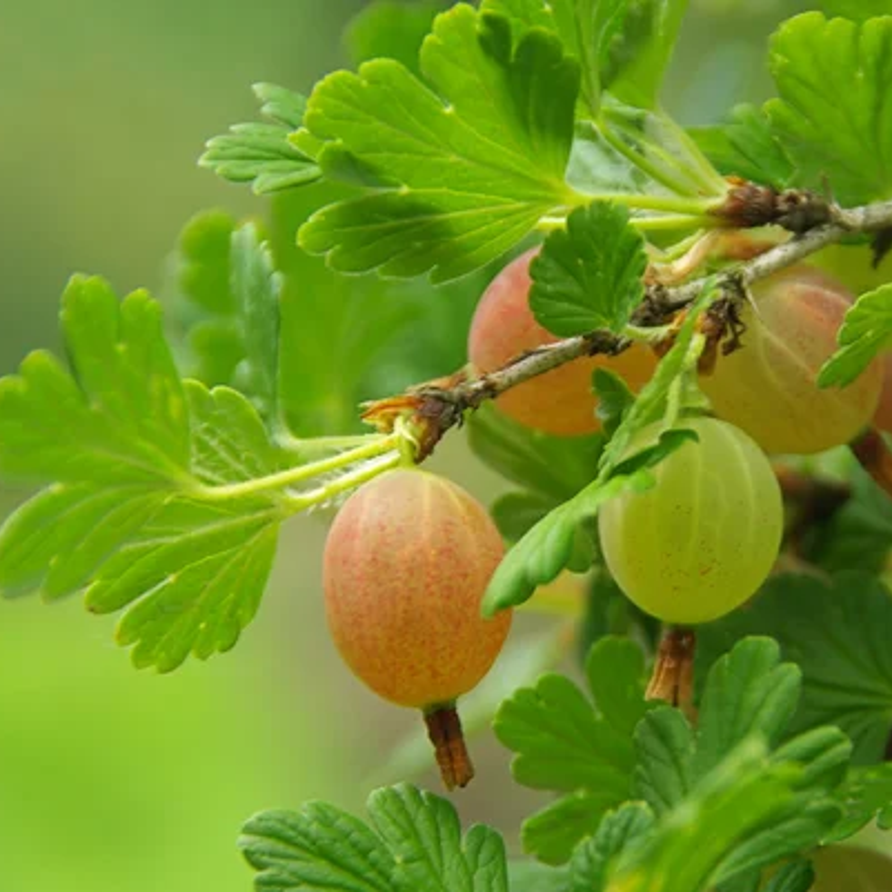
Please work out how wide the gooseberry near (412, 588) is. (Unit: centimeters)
1.4 centimeters
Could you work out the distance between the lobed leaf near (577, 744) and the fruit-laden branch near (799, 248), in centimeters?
4.9 centimeters
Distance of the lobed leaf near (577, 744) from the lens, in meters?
0.190 meters
